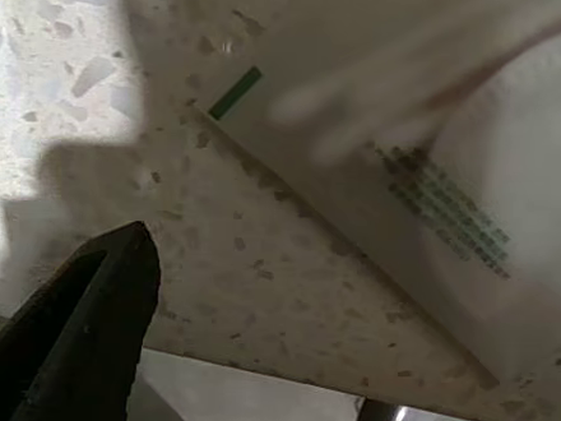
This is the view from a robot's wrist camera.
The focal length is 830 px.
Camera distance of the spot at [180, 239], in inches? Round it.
5 inches

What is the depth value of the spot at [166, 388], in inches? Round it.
53 inches

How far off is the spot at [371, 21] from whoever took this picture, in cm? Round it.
12 centimeters

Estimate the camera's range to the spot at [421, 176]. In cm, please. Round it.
12 centimeters

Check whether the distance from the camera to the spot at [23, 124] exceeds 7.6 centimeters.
yes

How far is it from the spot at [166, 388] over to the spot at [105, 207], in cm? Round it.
126 centimeters

